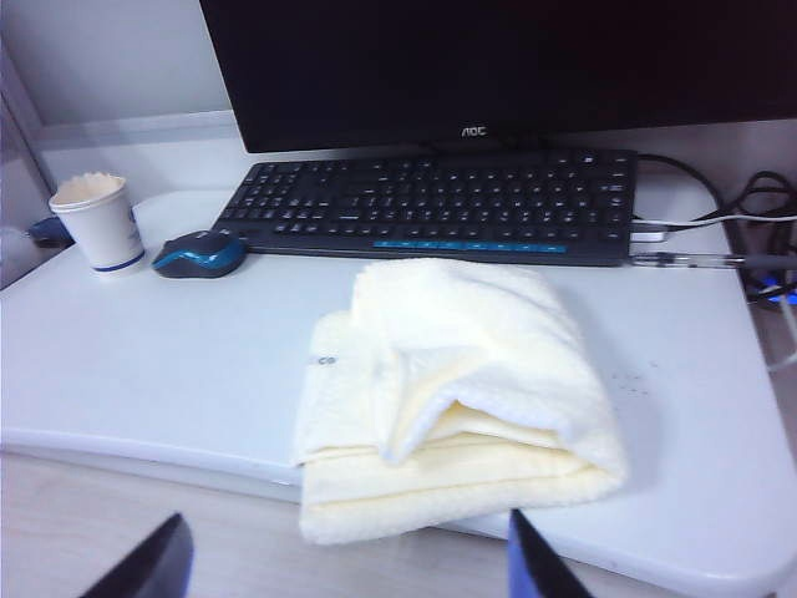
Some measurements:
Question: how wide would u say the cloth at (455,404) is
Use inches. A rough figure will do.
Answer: I'd put it at 7 inches.

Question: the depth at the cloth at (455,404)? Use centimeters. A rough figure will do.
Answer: Maybe 31 centimeters.

